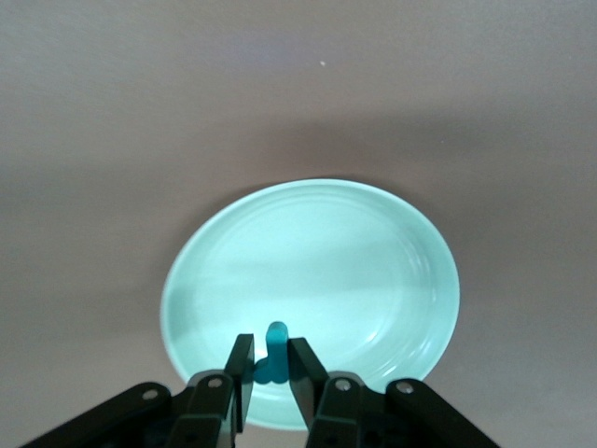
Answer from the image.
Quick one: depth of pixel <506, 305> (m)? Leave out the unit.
0.281
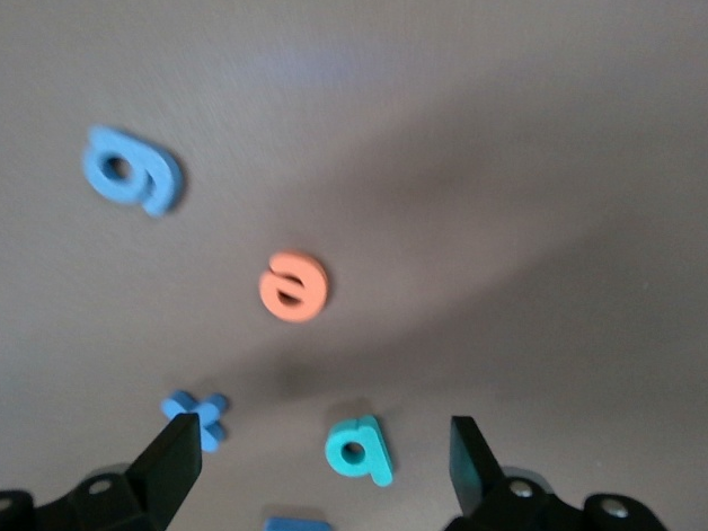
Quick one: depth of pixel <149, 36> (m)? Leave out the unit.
0.152
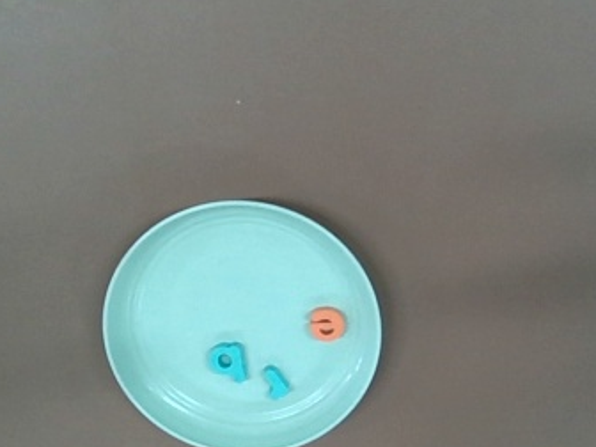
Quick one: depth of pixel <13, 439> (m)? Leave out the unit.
0.548
